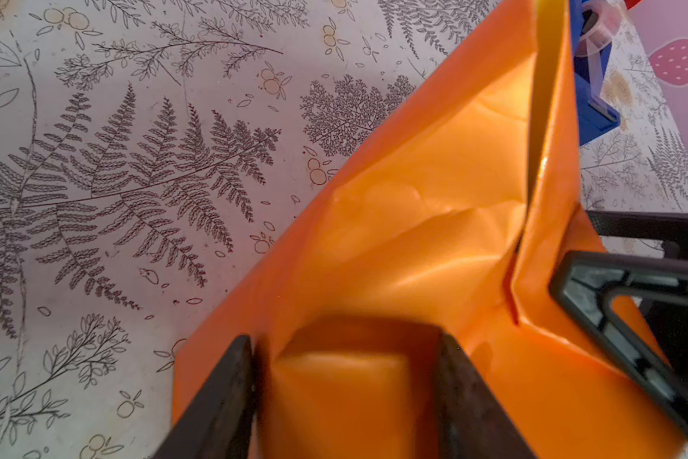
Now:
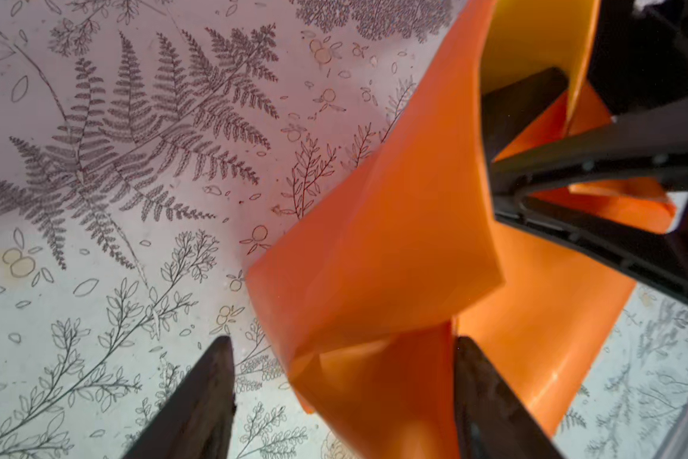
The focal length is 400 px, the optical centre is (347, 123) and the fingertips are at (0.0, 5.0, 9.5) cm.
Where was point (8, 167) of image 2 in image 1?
out of view
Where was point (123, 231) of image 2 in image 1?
[27, 286]
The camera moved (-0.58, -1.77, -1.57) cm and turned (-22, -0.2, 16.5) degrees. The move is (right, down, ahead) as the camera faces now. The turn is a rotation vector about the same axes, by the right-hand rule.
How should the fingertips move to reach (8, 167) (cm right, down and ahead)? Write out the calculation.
Same point in image 1: out of view, so can't triangulate
Depth by eye: about 17.7 cm
Right of the camera = (x - centre x) * depth / focal length = (8 - 347) * 17.7 / 400 = -15.0 cm
Down from the camera = (y - centre y) * depth / focal length = (167 - 123) * 17.7 / 400 = 1.9 cm
Offset = (right, down, depth) - fingertips = (-15.0, 1.9, 17.7) - (0.0, 5.0, 9.5) = (-15.0, -3.1, 8.2) cm
Between the fingers? no
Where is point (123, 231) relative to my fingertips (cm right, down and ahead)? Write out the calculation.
Same point in image 1: (27, 286)
Lens distortion: small
Corrected for the turn = (27, 286) rotated by (22, 0.2, -16.5) degrees = (96, 199)
Parallax in y = 199 - 231 = -32 px
Pixels from centre = 199 - 123 = 76 px
Depth = (focal length * move down - pixels from centre * move ahead) / parallax = (400 * (-1.77) - 76 * (-1.57)) / (-32) = (-708 - (-119.32)) / (-32) = -588.68 / (-32) = 18.4 cm
Right of the camera: about -10.3 cm
Down from the camera: about 4.6 cm
Offset = (right, down, depth) - fingertips = (-10.3, 4.6, 18.4) - (0.0, 5.0, 9.5) = (-10.3, -0.4, 8.9) cm
Between the fingers? no
